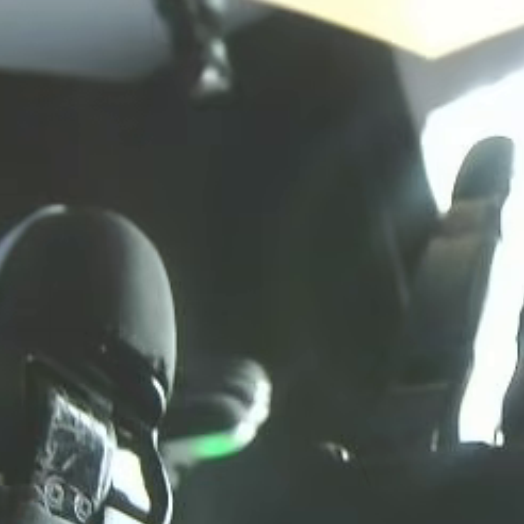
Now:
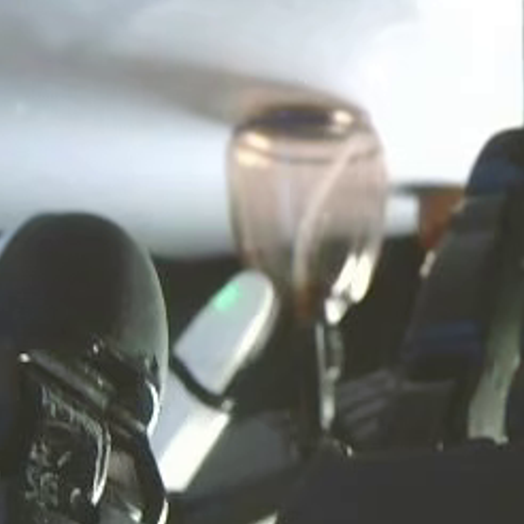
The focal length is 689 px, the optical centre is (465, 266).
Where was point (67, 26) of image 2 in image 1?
out of view
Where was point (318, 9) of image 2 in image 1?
out of view
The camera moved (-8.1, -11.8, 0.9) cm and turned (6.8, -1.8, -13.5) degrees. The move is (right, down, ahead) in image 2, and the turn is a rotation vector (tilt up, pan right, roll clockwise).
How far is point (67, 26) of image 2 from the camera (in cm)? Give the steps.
Match in image 1: out of view, so can't triangulate
Estimated depth ~ 22.3 cm
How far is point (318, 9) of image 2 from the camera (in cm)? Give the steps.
Match in image 1: out of view, so can't triangulate
Estimated depth ~ 20.8 cm
